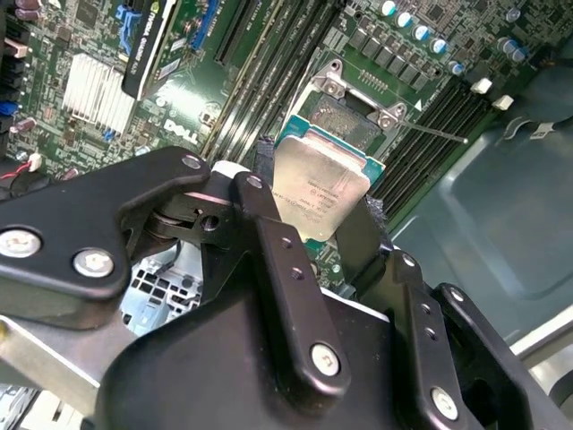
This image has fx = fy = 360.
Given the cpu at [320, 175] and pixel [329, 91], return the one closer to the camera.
The cpu at [320, 175] is nearer the lens.

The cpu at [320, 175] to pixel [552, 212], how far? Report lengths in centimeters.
Roughly 13.4 cm.

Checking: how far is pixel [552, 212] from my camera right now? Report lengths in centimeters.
It's 18.5 cm away.

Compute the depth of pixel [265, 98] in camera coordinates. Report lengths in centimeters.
Estimated at 24.8 cm.

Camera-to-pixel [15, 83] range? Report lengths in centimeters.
The depth is 24.3 cm.

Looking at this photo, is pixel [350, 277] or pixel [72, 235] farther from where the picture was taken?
Pixel [350, 277] is the farther one.

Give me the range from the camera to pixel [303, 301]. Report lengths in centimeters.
It's 7.1 cm away.

